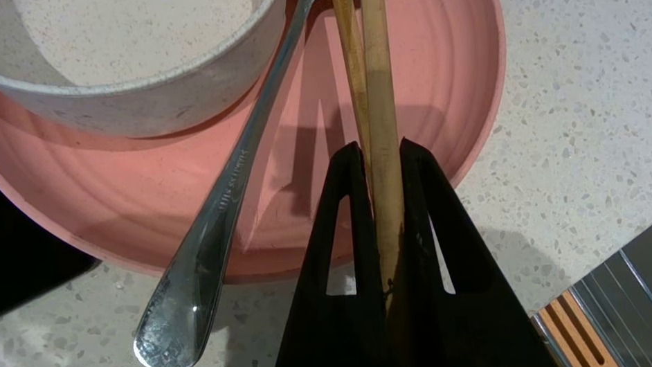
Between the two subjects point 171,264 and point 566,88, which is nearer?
point 171,264

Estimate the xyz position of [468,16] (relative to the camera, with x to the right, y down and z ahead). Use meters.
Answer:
(0.061, -0.072, 0.189)

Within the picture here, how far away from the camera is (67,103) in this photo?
0.13 metres

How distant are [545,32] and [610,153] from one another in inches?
2.53

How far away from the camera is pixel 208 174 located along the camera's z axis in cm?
17.6

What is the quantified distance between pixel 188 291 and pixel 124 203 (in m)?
0.05

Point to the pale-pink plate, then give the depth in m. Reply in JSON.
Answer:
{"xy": [446, 60], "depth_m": 0.191}

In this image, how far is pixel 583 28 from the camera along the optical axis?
0.687ft

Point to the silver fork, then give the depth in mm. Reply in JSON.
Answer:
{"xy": [231, 185], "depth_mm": 163}

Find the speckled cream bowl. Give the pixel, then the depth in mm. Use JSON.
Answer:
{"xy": [114, 11], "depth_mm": 187}

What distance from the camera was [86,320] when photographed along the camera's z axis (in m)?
0.16

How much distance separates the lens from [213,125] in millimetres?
181

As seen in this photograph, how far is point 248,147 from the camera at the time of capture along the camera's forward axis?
0.17 m

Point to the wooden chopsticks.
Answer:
(379,60)

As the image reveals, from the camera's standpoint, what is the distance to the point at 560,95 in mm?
198

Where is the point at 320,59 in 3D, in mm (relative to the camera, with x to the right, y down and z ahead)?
(-3, -54, 194)

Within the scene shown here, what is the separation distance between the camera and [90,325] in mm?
162

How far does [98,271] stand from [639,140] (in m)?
0.23

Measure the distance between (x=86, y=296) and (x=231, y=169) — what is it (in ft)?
0.22
